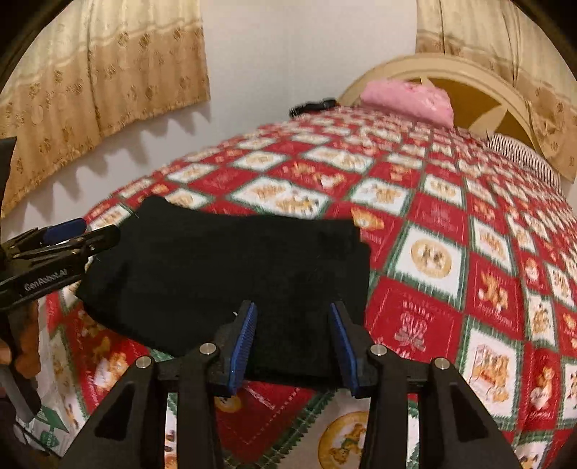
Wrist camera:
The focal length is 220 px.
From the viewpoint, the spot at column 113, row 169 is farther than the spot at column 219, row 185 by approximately 519 mm.
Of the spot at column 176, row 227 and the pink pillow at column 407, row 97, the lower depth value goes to the spot at column 176, row 227.
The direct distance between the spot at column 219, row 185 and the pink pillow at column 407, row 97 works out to 1186 mm.
